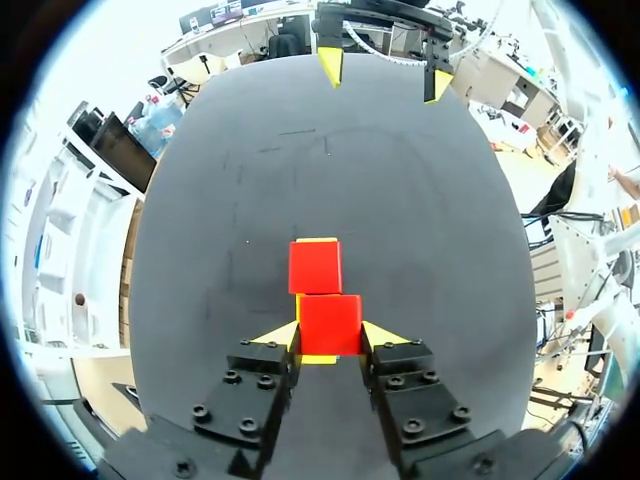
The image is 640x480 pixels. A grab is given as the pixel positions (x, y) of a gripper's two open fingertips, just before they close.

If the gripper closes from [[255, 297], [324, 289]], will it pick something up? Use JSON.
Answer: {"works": false, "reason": "finger_hits_object"}

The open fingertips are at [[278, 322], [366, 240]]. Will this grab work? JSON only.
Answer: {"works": true}

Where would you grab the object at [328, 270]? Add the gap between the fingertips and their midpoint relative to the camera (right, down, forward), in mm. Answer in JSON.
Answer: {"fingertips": [[282, 274], [354, 275]], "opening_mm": 52, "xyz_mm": [-8, 22, 149]}

